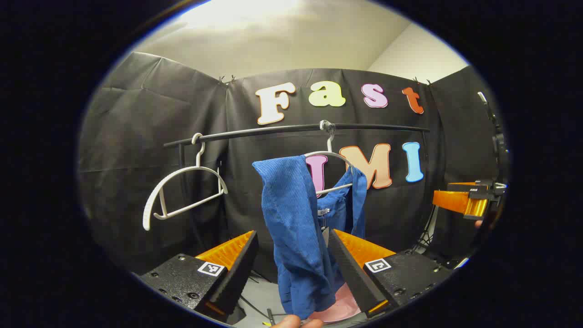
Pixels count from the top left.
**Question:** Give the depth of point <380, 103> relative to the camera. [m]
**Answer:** 0.754 m

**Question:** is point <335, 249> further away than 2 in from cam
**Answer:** Yes

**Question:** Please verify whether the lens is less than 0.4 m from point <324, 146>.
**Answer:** No

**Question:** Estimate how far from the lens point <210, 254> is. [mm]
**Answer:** 79 mm

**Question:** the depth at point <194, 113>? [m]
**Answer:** 0.614 m

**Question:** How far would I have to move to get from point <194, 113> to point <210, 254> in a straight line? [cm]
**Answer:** 81.8 cm

